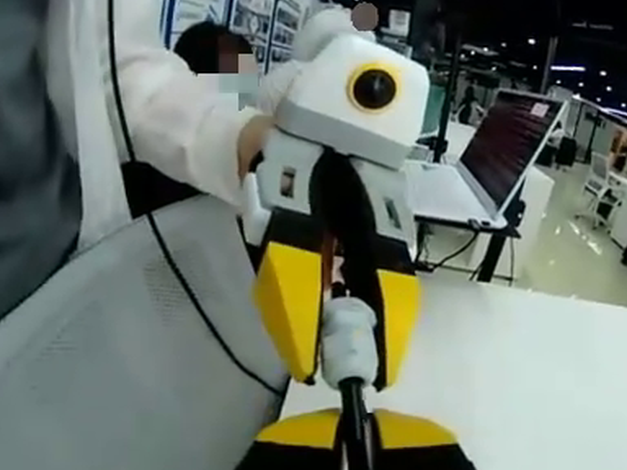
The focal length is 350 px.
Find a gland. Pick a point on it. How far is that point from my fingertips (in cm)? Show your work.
Where the fingertips would meet: pixel (372, 416), depth ~ 12.5 cm
Gland: pixel (348, 328), depth ~ 11.2 cm
Forward = object depth - fingertip depth = 11.2 - 12.5 = -1.3 cm
Right of the fingertips ~ -0.8 cm
Down from the fingertips ~ -3.9 cm
Total distance = sqrt(forward**2 + right**2 + down**2) = sqrt((-1.3)**2 + (-0.8)**2 + (-3.9)**2) = 4.2 cm
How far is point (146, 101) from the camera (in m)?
0.242
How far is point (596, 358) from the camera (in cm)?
50.6
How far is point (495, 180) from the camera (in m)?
0.603
